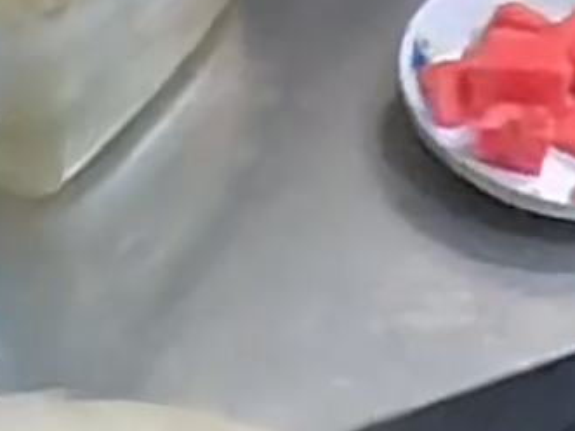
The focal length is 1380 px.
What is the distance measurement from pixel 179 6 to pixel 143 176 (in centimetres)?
9.1

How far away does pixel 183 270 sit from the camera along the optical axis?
72.0 cm

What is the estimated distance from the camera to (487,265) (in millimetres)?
722

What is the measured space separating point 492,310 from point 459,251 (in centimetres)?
3.7

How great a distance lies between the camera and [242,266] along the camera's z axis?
0.72 m

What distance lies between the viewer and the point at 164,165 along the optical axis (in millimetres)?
730

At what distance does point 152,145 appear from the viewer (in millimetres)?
730

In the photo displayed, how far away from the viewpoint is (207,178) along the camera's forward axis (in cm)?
73.5

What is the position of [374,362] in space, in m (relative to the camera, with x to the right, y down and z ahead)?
(0.044, 0.075, 0.709)

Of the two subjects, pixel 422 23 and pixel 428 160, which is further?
pixel 422 23

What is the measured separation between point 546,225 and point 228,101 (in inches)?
7.11

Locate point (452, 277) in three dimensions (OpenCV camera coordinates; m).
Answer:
(0.086, 0.032, 0.721)

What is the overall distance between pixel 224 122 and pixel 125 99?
5.9 cm

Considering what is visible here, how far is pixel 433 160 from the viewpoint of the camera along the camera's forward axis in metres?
0.74

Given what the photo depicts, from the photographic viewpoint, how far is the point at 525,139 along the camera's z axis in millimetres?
734

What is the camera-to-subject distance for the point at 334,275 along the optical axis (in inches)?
28.51

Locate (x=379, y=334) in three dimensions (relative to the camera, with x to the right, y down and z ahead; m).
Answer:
(0.047, 0.061, 0.713)

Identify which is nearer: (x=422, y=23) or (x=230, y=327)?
(x=230, y=327)

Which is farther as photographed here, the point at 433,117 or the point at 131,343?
the point at 433,117

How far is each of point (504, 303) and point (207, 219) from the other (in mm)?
161

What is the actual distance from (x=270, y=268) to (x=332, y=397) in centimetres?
7.5
